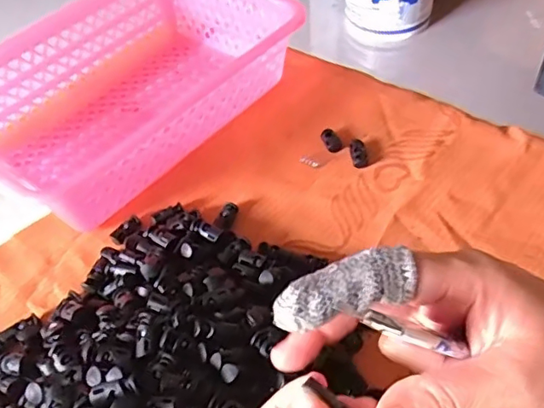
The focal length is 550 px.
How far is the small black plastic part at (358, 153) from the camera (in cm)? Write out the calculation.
Edges: (355, 138), (362, 168)
Physical size ~ 2.7 cm
Size in pixels = sqrt((362 - 355)**2 + (168 - 138)**2) = 31 px
Distance from the camera = focal length * physical size / size in pixels = 550 * 2.7 / 31 = 47.9 cm
